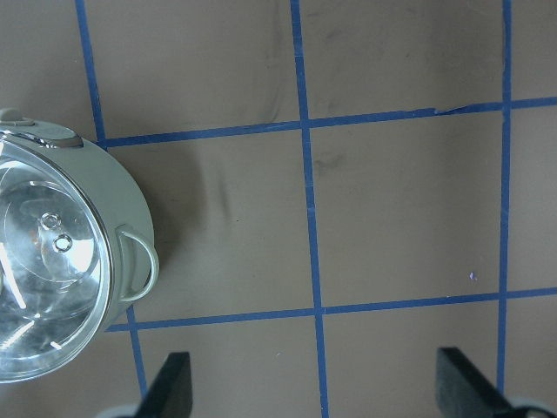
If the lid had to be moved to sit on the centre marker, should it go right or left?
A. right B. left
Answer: A.
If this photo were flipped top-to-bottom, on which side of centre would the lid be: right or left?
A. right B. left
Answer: B.
